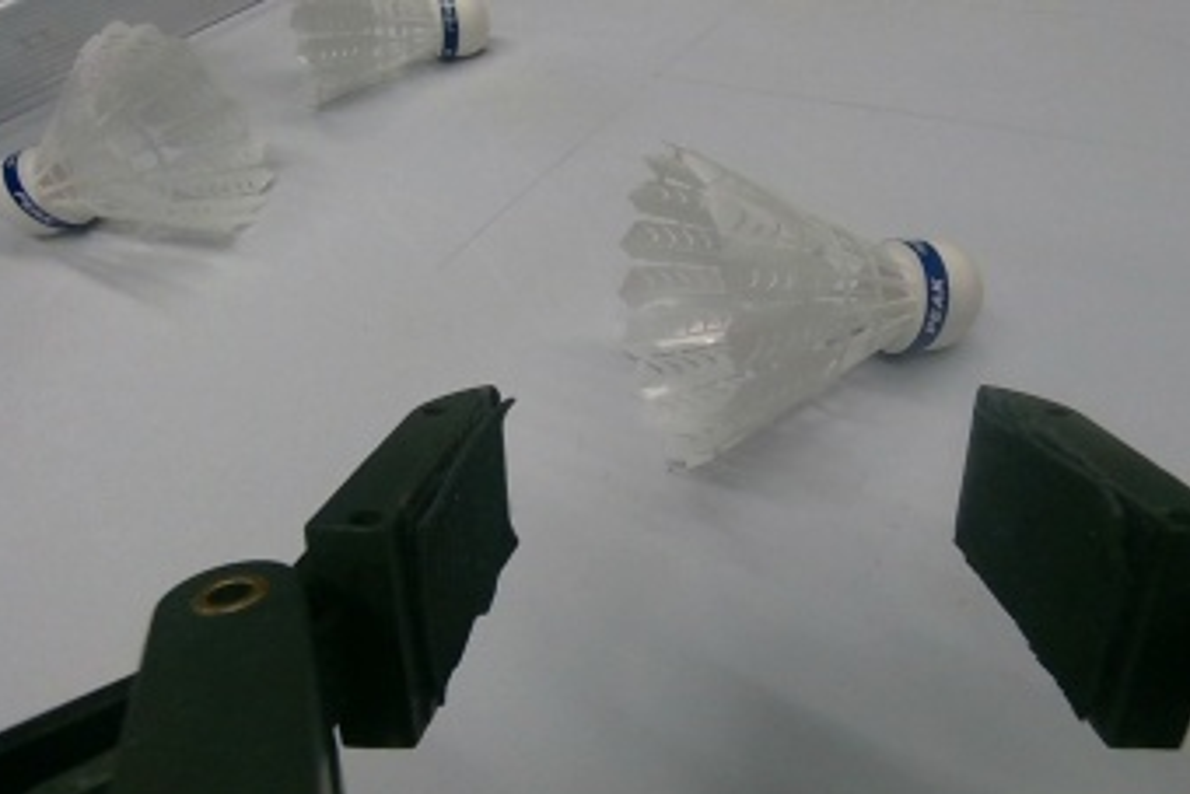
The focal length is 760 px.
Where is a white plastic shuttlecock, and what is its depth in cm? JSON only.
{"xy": [771, 299], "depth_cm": 13.8}
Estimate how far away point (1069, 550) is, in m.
0.081
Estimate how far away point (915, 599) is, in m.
0.140
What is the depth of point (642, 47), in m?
0.321
